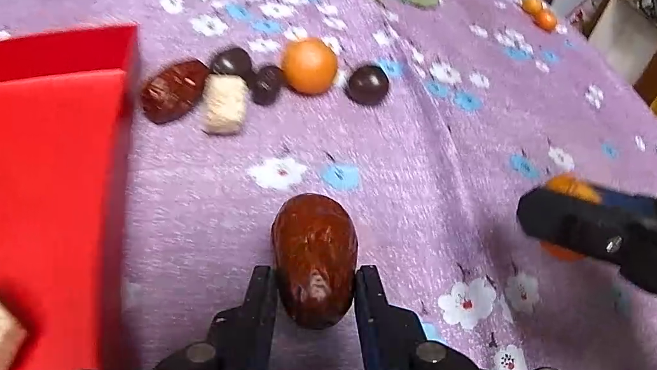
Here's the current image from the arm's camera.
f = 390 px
the brown date at [313, 260] to the orange at [310, 65] straight line (inches) ... 5
the brown date width estimate (inches) ... 1
front-most of the brown date, the orange ... brown date
measured distance the pale chunk at [224, 104] to the red tray at [50, 154] (inches) ... 4
the red tray observed depth (inches) ... 7
